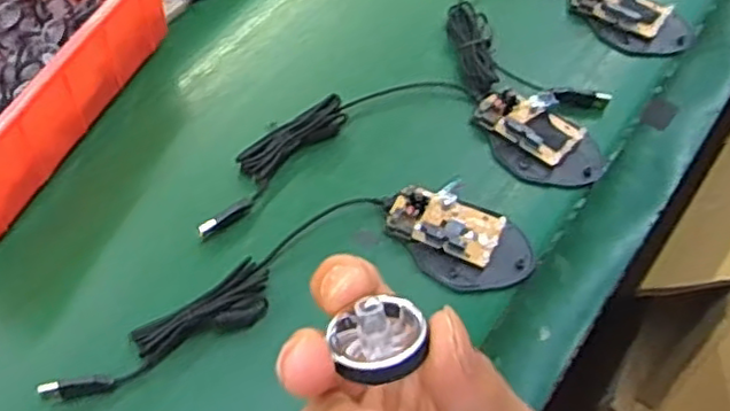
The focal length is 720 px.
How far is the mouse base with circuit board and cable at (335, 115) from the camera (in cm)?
57.4
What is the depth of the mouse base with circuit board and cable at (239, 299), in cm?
51.3
